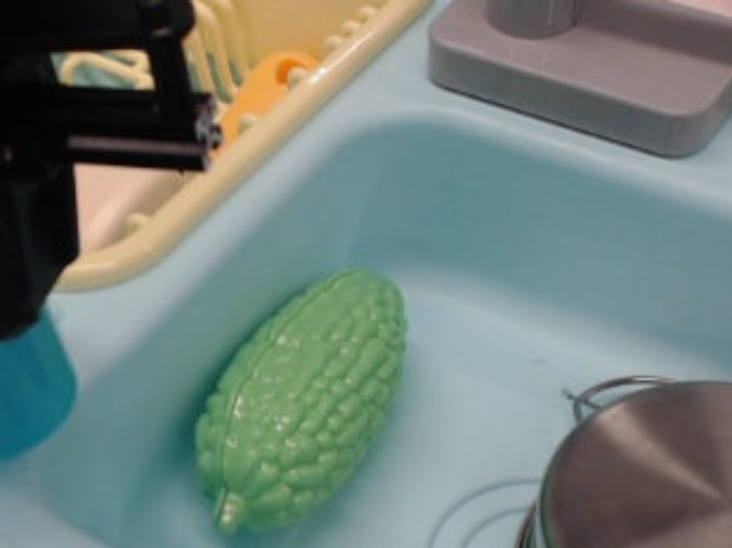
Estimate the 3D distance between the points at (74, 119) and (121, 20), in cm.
2.3
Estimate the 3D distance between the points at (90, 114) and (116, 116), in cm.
0.5
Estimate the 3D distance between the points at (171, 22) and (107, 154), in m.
0.031
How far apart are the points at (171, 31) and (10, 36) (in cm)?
2.6
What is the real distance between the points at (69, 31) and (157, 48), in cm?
1.4
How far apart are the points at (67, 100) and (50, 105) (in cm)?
0.3
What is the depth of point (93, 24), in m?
0.230
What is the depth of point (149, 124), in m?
0.242
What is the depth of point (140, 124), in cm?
24.2
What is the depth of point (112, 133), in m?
0.245
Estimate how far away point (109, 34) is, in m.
0.228
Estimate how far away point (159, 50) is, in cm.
23.3
